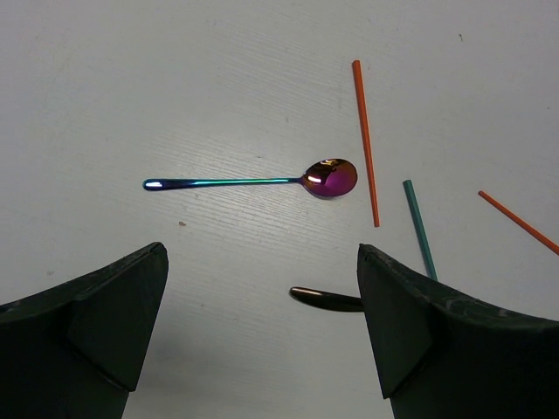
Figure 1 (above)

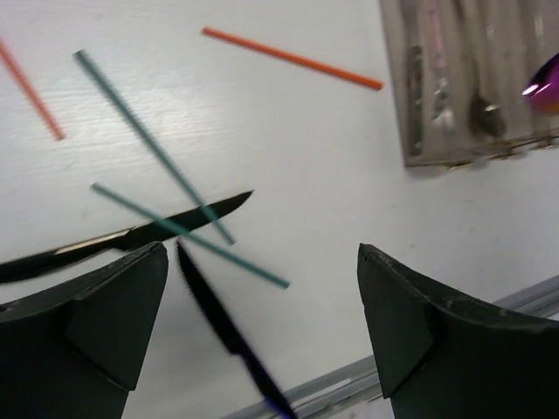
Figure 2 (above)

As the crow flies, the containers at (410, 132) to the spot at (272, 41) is 18 cm.
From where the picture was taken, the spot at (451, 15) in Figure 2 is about 39 cm away.
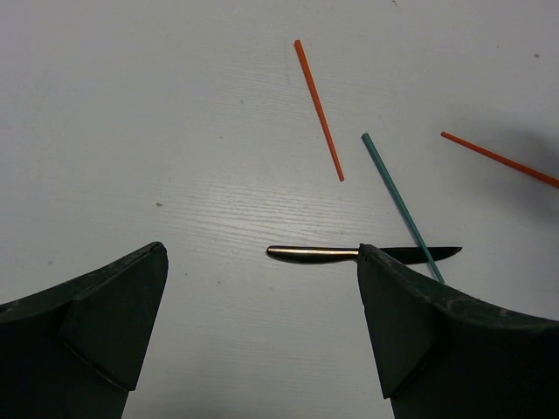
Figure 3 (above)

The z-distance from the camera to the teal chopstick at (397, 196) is 39 cm.
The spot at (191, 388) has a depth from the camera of 33 cm.
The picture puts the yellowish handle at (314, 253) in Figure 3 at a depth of 36 cm.
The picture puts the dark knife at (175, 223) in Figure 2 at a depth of 28 cm.
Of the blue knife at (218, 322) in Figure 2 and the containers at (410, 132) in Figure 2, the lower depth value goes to the blue knife.
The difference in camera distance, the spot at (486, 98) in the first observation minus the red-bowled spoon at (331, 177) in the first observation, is 8 cm.
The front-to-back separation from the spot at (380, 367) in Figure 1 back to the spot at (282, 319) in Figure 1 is 22 cm.
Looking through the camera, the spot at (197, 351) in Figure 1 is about 32 cm away.
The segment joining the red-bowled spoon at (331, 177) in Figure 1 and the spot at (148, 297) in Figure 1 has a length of 25 cm.
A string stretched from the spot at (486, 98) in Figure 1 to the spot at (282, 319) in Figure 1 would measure 37 cm.
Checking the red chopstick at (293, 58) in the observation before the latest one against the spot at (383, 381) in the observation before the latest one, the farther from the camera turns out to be the red chopstick at (293, 58) in the observation before the latest one.
